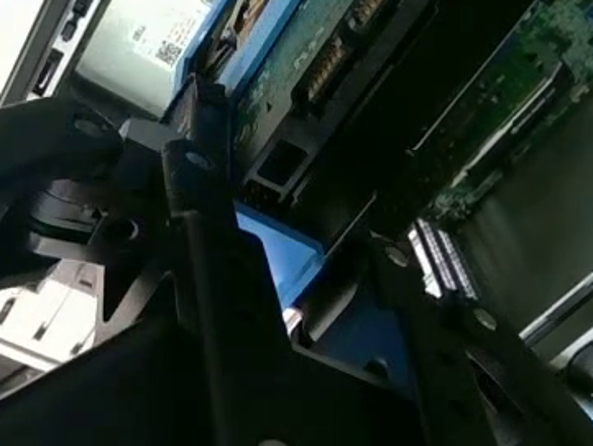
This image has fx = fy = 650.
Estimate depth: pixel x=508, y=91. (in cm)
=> 43.6
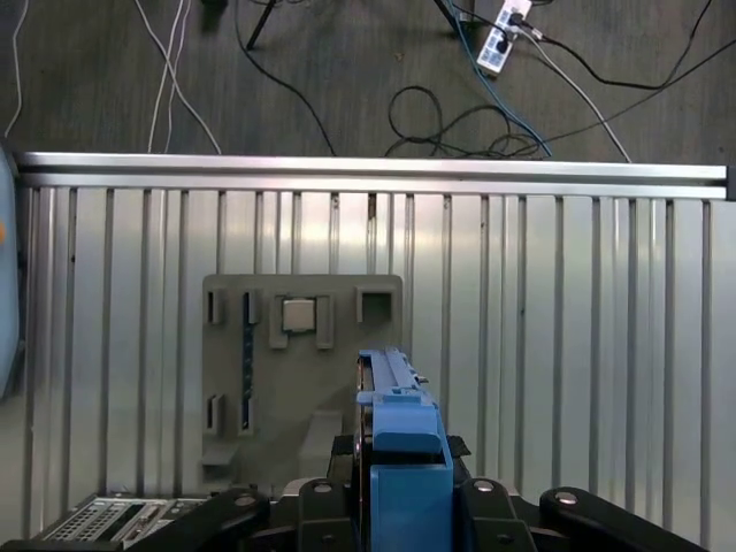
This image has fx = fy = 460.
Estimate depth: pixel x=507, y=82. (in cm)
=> 134.0
